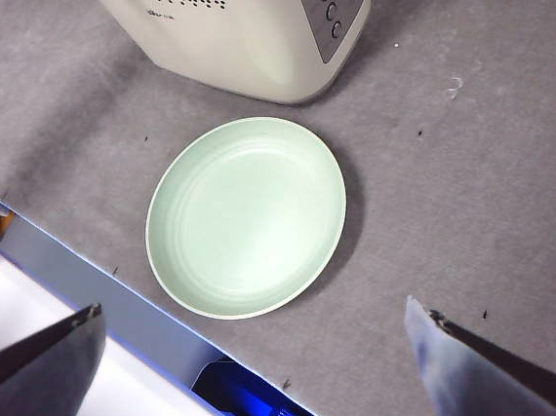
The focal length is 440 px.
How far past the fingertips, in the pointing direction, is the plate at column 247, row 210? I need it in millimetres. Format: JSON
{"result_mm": 289}
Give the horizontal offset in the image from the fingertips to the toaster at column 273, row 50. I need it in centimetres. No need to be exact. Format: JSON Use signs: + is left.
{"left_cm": -1}
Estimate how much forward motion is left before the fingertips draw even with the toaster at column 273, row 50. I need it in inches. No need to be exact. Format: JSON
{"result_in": 11}
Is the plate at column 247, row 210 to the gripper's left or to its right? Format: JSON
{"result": "left"}
